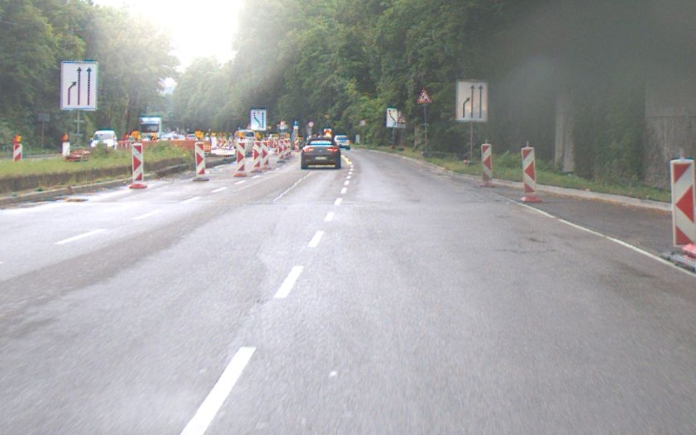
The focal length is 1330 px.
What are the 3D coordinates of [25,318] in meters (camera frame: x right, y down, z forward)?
(-2.63, 0.78, 11.36)

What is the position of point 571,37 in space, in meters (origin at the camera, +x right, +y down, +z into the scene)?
(10.66, -8.15, 62.66)

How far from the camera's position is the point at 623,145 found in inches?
1813

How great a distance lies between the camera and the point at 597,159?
165 feet

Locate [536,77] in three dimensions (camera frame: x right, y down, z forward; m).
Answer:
(9.95, -7.00, 69.51)

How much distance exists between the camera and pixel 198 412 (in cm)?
762

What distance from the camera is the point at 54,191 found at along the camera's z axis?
34.9 m

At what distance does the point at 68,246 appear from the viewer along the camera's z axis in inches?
757

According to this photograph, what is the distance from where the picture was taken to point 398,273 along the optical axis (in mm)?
15403

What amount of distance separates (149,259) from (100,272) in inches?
75.1

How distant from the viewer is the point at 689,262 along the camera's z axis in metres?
16.1

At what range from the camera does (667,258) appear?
1717cm

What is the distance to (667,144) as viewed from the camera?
36.1 m
